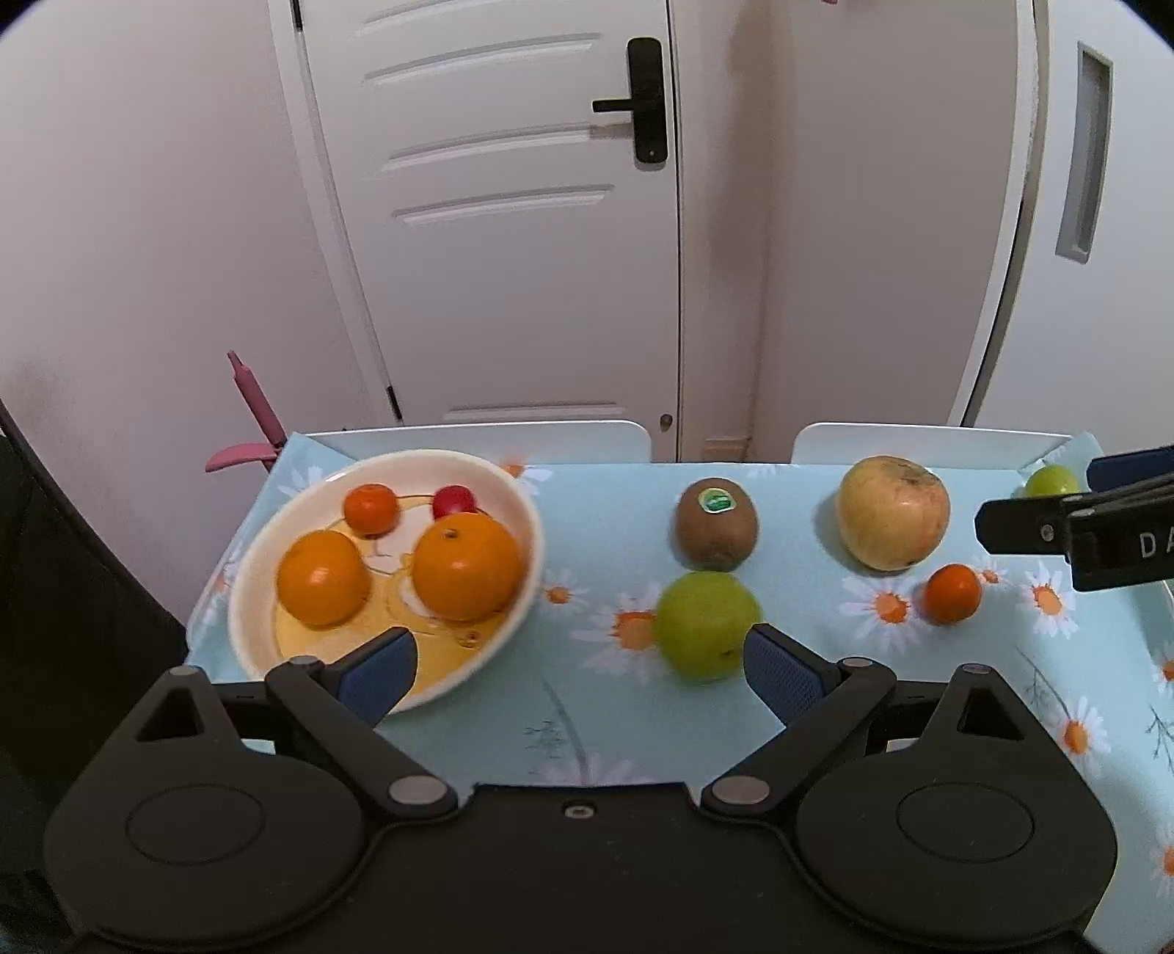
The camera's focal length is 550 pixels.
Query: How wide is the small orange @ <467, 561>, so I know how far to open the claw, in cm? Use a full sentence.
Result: Measured across, the small orange @ <467, 561> comes to 6 cm.
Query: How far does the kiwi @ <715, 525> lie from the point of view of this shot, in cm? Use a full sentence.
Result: In this image, the depth of the kiwi @ <715, 525> is roughly 31 cm.
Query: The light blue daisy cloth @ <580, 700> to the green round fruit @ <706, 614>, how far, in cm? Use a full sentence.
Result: The real-world distance between the light blue daisy cloth @ <580, 700> and the green round fruit @ <706, 614> is approximately 8 cm.
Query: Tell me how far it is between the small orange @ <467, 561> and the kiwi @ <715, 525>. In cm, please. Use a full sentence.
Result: The distance separating the small orange @ <467, 561> and the kiwi @ <715, 525> is roughly 14 cm.
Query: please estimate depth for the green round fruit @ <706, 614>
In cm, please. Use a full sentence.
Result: The z-distance from the camera to the green round fruit @ <706, 614> is 25 cm.
